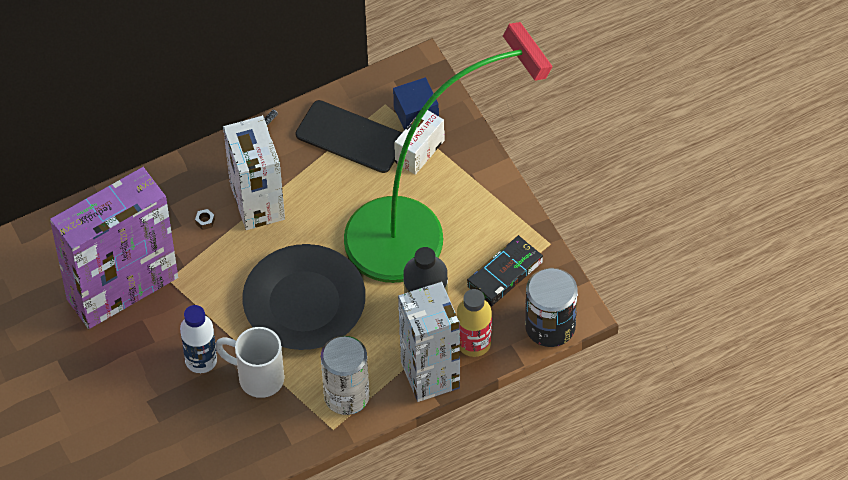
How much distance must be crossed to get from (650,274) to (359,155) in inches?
42.11

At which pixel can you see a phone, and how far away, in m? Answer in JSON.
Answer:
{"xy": [349, 136], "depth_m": 4.923}

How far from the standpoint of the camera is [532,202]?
486.7cm

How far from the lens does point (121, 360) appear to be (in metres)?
4.733

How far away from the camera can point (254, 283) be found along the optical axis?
478.0 centimetres

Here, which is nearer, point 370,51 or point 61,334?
point 61,334

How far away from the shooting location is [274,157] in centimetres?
472.5

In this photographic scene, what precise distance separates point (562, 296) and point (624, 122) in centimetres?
139.6

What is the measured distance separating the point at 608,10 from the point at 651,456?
0.959m

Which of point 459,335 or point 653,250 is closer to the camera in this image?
point 459,335

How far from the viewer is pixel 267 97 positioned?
5.440m

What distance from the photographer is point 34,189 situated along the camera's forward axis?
5318 mm

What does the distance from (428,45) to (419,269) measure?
0.514m

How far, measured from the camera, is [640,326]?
5770 mm

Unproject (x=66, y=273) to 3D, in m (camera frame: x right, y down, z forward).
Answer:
(-0.518, 0.049, 4.690)

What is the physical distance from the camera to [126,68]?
517.7 cm

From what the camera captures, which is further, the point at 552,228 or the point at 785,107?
the point at 785,107

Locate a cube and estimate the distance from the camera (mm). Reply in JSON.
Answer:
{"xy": [413, 100], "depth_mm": 4902}

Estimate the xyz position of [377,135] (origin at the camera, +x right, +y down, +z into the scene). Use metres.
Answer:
(-0.071, -0.159, 4.923)
